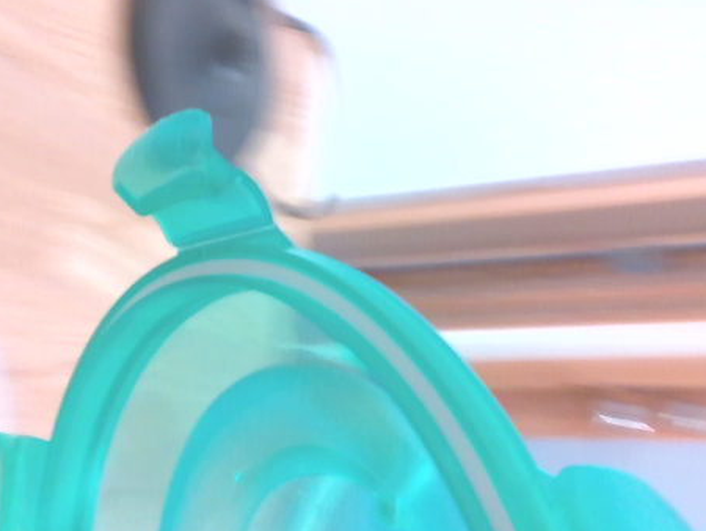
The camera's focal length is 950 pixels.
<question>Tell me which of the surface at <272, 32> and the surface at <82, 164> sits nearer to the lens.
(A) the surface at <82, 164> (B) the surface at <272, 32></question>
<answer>(A)</answer>
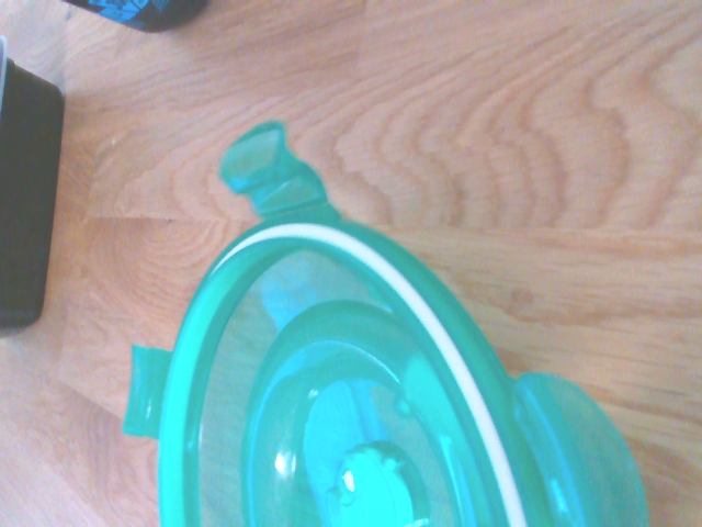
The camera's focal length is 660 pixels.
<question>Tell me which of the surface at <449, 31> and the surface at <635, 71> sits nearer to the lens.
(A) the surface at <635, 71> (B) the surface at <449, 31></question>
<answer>(A)</answer>
